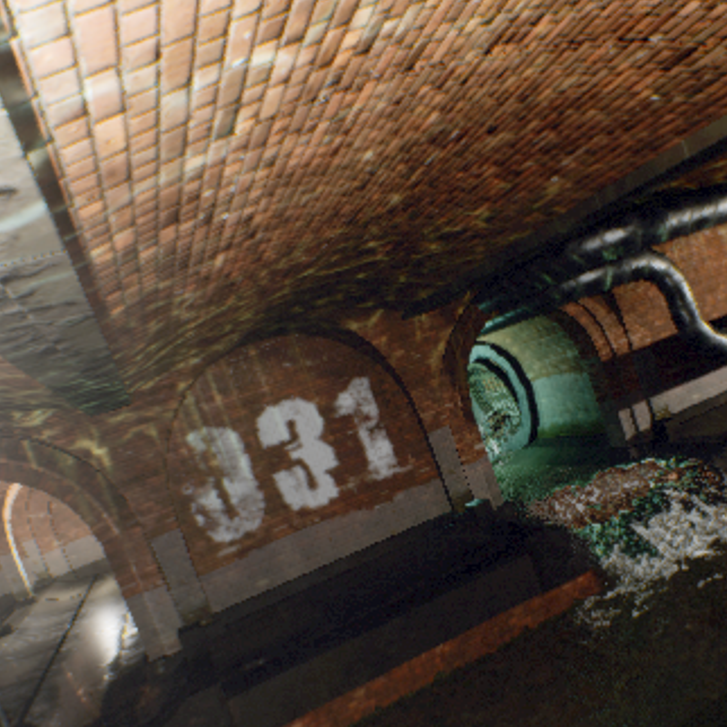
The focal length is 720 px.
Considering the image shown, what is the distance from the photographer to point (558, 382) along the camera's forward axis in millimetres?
17959

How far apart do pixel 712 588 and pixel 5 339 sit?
12.4 m

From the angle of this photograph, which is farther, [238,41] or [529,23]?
[529,23]

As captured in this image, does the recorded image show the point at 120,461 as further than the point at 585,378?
No

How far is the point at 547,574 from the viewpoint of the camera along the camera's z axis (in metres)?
11.3

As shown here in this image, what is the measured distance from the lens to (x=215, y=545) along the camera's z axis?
12.4 meters

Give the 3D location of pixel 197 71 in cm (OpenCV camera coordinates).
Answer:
(-52, -95, 263)

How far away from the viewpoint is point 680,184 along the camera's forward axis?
10.3m

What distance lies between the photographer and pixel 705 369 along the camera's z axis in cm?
1543

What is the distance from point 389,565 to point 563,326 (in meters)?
6.45

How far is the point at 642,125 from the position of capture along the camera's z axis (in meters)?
5.25

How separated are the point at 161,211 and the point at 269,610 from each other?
9686 millimetres

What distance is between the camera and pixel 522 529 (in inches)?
466

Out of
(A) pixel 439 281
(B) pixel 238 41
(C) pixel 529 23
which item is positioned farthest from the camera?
(A) pixel 439 281

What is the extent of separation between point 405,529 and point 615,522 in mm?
3887

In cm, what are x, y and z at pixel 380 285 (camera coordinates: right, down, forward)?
(30, -102, 1009)

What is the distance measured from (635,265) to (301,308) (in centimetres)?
580

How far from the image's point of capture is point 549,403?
1871 centimetres

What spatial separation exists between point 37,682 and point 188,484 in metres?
6.65

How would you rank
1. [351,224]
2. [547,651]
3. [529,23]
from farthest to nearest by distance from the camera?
[547,651]
[351,224]
[529,23]

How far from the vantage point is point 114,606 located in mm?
21994

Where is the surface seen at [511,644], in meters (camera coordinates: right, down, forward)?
(2.38, 4.51, 10.93)

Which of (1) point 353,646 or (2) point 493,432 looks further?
(2) point 493,432
